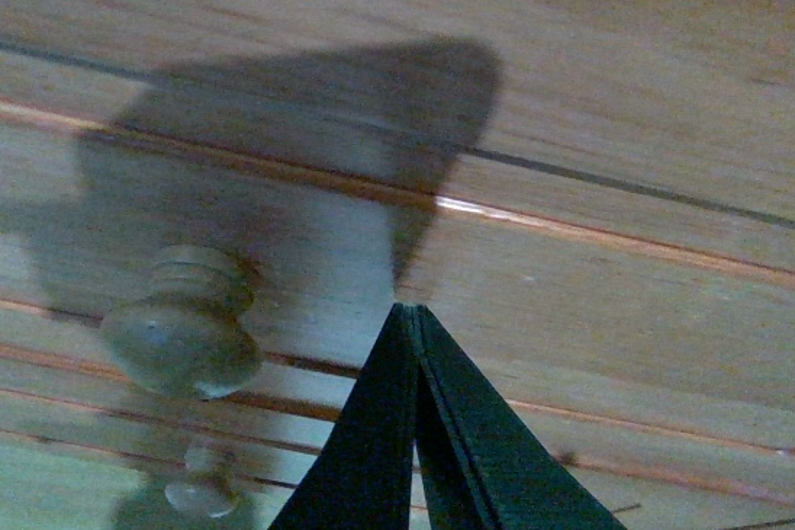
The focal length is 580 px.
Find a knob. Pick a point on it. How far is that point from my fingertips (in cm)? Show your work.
Where the fingertips would meet: pixel (404, 325), depth ~ 10.0 cm
Knob: pixel (179, 341), depth ~ 8.2 cm
Forward = object depth - fingertip depth = 8.2 - 10.0 = -1.8 cm
Right of the fingertips ~ -3.4 cm
Down from the fingertips ~ -0.2 cm
Straight-line distance = sqrt(forward**2 + right**2 + down**2) = sqrt((-1.8)**2 + (-3.4)**2 + (-0.2)**2) = 3.9 cm
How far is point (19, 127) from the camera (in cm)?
7.3
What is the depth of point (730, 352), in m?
0.102
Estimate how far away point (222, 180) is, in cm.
7.8
